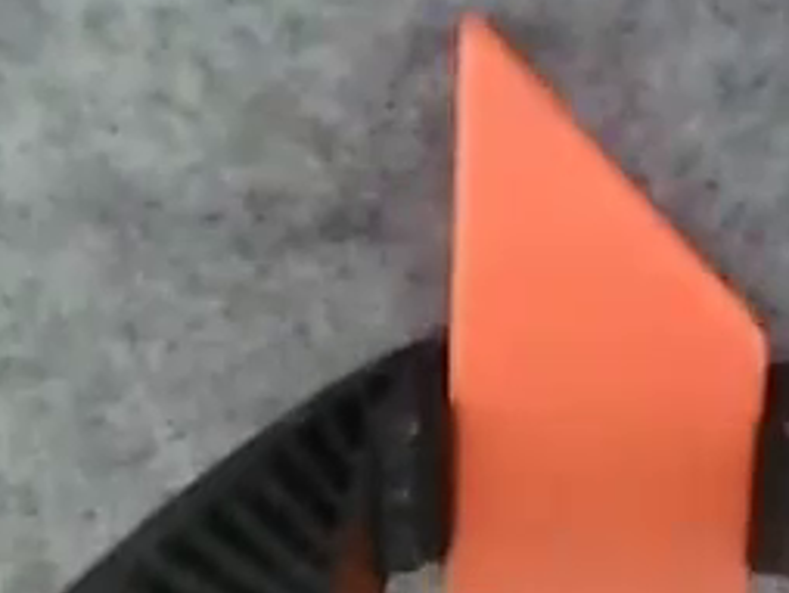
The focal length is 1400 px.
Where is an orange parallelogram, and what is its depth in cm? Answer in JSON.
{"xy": [594, 423], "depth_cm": 11.4}
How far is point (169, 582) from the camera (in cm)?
9.3
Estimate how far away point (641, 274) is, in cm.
11.1
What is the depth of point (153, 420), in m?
0.116
